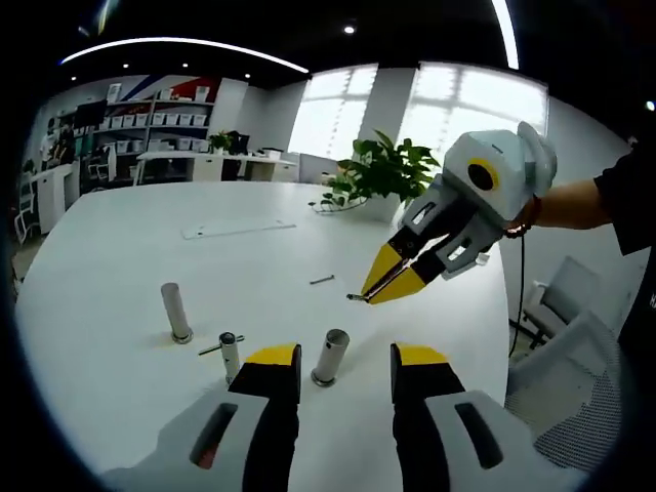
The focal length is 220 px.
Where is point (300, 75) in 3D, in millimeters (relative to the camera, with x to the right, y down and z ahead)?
(-923, -3960, 3697)

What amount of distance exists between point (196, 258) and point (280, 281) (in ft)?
0.517

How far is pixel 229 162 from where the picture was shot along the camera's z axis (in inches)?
128.00

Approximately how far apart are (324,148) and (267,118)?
259.9 centimetres

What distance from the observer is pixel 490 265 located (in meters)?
0.750

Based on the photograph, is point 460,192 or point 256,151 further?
point 256,151

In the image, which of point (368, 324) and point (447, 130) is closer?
point (368, 324)

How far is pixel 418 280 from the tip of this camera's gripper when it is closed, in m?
0.084

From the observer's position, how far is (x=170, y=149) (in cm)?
314.0

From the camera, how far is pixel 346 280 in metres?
0.387

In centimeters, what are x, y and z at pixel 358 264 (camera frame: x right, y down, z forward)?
(3.5, 3.2, 45.7)

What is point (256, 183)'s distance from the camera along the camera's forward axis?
1.003 m

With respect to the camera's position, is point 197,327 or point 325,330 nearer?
point 197,327

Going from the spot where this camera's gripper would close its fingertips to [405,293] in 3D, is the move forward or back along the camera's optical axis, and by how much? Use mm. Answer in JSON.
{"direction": "forward", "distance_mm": 51}

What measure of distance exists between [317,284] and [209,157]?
9.356 ft

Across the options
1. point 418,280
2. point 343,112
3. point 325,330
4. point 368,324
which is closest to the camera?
point 418,280

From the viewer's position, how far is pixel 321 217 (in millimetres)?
706

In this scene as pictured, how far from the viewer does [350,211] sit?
2.946ft

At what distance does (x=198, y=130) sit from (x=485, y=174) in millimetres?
5512

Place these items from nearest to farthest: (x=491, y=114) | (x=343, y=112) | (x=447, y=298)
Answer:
(x=447, y=298) < (x=491, y=114) < (x=343, y=112)

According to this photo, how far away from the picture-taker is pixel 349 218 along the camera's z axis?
78.5 cm

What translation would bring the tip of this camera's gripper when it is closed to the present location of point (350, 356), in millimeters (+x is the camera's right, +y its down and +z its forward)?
(6, 65, 115)

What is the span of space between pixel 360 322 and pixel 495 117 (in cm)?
274.7

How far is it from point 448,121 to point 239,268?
278.0 cm

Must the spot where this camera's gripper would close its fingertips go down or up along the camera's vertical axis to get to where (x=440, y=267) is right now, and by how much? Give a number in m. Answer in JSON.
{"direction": "up", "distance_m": 0.045}

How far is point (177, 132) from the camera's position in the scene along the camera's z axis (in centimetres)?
323.9

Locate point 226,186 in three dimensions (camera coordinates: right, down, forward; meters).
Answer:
(-0.510, -0.281, 0.835)
